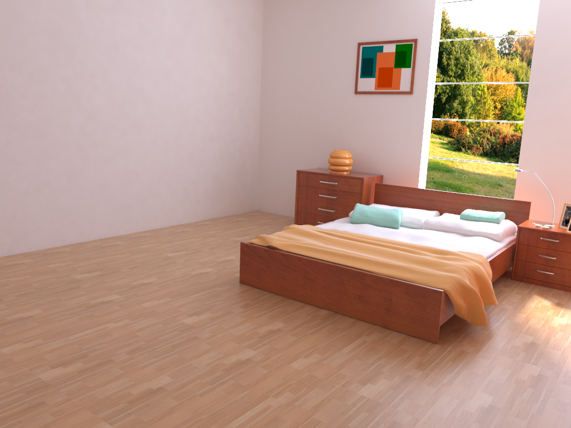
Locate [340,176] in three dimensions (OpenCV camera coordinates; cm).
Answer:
(55, -38, 497)

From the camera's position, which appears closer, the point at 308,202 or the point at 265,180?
the point at 308,202

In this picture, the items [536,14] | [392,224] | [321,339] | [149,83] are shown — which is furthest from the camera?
[536,14]

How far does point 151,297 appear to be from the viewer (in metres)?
3.13

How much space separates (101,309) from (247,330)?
2.97 ft

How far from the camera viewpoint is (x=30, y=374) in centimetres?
216

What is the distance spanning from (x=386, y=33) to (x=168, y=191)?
2711 mm

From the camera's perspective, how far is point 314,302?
3.10 m

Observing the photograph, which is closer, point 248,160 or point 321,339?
point 321,339

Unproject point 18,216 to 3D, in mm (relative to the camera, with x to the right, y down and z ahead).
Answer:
(-2111, 20, 3912)

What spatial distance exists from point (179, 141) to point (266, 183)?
4.49 feet

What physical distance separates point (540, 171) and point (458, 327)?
6.81 feet

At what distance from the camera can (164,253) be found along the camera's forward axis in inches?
163

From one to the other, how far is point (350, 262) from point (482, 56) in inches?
180

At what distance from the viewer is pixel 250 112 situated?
19.3 ft

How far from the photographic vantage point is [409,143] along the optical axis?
4916 mm

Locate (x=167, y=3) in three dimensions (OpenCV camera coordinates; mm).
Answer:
(-1133, -2017, 4726)

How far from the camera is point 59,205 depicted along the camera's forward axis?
4172 millimetres

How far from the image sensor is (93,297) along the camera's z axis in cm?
309

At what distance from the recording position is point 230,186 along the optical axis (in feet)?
19.0

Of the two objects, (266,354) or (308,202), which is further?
(308,202)

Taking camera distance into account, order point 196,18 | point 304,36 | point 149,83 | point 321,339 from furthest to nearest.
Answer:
point 304,36, point 196,18, point 149,83, point 321,339

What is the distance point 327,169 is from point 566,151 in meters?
2.31
